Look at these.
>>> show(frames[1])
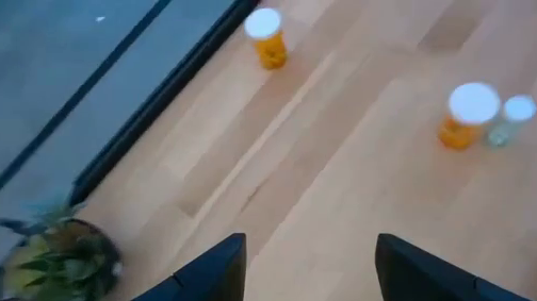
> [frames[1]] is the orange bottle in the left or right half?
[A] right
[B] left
A
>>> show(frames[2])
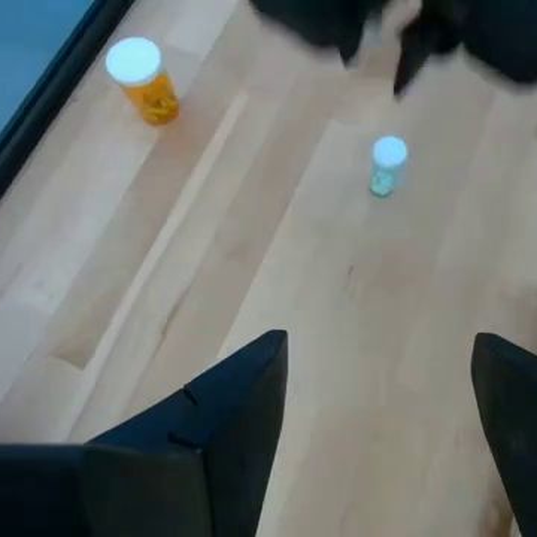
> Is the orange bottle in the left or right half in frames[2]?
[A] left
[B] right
A
